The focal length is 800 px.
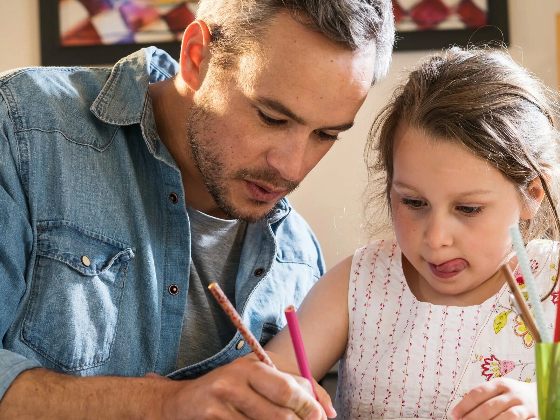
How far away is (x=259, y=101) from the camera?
1.16m

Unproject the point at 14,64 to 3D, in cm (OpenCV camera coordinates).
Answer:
(-88, -48, 264)

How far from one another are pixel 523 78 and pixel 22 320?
843 mm

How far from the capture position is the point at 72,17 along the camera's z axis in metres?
2.61

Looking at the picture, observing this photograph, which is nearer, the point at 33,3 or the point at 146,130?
the point at 146,130

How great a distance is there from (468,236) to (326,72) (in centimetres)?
31

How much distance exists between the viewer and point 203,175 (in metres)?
1.29

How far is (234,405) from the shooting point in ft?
2.61

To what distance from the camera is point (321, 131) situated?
1193mm

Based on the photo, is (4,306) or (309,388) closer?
(309,388)

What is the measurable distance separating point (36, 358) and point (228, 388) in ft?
1.43

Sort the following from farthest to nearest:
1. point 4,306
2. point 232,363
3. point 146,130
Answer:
point 146,130 > point 4,306 > point 232,363

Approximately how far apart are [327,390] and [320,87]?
46.4 inches

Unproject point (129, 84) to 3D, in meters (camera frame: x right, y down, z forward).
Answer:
(-0.25, -0.21, 1.32)

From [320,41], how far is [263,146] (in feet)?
0.57

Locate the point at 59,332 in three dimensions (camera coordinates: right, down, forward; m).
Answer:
(-0.31, 0.17, 1.13)

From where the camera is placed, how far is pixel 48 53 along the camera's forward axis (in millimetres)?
2615

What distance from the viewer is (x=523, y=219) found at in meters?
1.21

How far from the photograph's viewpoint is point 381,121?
135 centimetres

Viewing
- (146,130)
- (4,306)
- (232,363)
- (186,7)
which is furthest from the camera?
(186,7)

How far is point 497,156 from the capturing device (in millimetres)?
1137

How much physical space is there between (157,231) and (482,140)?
516 millimetres
